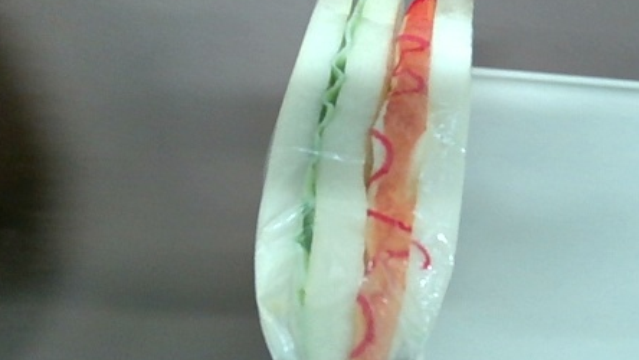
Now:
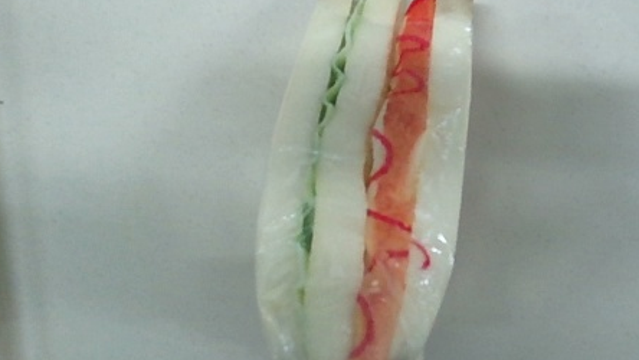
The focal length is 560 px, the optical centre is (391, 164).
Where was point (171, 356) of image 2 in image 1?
out of view
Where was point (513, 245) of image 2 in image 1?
out of view
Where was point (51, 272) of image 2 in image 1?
out of view
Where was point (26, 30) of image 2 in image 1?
hidden
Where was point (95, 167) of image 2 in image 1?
hidden
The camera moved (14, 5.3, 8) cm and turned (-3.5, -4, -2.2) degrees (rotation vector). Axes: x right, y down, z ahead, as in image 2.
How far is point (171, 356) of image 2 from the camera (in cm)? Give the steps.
Same point in image 1: out of view, so can't triangulate
Estimated depth ≈ 24.6 cm
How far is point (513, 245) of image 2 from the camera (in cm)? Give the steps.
Same point in image 1: out of view, so can't triangulate
Estimated depth ≈ 22.6 cm
